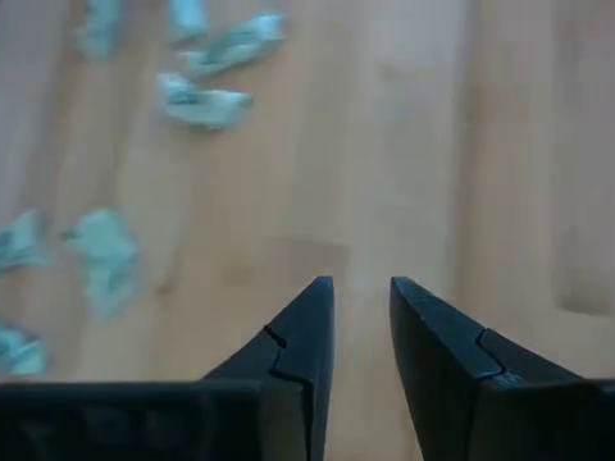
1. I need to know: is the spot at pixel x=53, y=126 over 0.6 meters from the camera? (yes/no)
No.
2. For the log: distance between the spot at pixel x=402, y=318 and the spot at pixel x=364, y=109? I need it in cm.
Around 13.3 centimeters.
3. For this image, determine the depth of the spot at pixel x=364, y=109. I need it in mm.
Around 202 millimeters.
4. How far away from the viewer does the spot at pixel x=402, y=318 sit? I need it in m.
Around 0.094 meters.
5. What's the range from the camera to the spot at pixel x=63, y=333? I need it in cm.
Around 22.4 centimeters.
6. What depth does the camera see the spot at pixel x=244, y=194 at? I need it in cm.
Around 21.1 centimeters.
